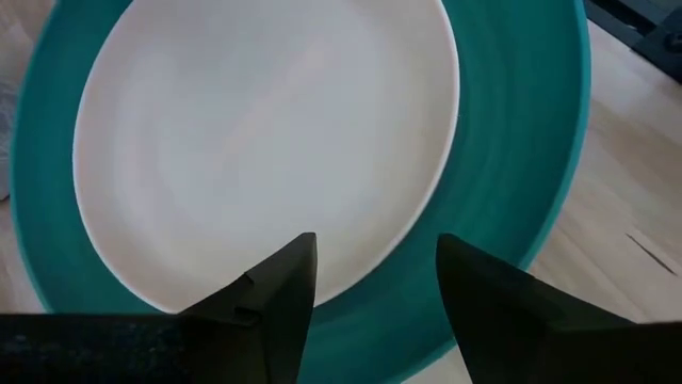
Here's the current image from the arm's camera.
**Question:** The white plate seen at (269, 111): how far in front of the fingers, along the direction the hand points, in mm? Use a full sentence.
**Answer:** In the gripper's forward direction, the gap from the tips to the white plate seen at (269, 111) measures 91 mm.

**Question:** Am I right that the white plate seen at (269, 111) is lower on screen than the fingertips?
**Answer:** No.

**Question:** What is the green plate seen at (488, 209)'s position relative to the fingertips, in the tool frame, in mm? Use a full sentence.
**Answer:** The end effector reaches the green plate seen at (488, 209) with its fingertips after moving 49 mm right, 2 mm up and 33 mm forward.

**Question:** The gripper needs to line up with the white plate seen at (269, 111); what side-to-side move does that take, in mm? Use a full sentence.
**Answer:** With respect to the gripper tips, the lateral displacement of the white plate seen at (269, 111) is 50 mm left.

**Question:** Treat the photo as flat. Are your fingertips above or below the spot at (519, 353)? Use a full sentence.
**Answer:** In the photo, the fingertips are above the spot at (519, 353).

